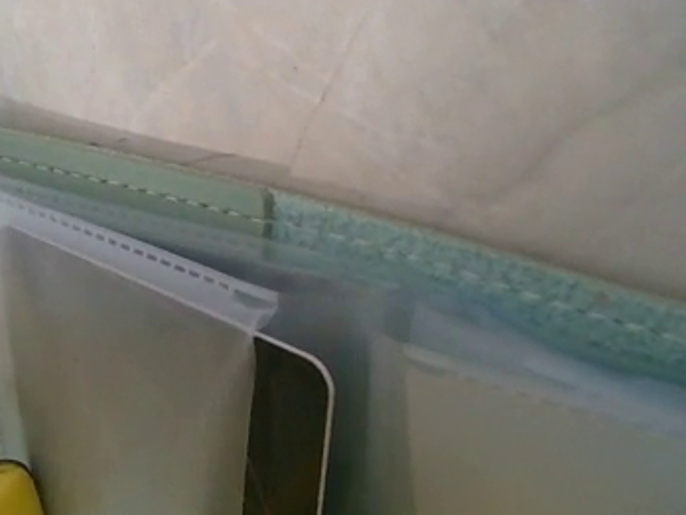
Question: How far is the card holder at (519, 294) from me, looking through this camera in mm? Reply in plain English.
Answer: Somewhere near 73 mm.

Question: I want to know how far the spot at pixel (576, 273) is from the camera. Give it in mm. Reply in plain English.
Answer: The depth is 72 mm.

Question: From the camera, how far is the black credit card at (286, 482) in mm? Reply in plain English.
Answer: Looks like 86 mm.

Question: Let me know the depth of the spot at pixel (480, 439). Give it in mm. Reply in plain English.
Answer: It's roughly 76 mm from the lens.

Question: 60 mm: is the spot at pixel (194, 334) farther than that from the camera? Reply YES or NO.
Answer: YES

